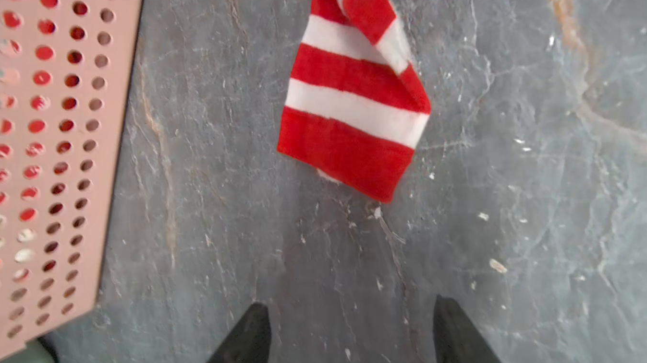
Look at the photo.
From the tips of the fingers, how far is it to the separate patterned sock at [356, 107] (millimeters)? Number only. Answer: 84
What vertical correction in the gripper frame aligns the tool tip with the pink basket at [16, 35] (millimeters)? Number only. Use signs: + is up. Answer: 56
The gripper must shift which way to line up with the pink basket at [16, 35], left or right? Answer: left
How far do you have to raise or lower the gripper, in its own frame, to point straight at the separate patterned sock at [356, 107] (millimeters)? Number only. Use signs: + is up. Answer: 35
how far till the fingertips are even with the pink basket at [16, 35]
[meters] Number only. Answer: 0.125
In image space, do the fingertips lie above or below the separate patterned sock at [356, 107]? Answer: below
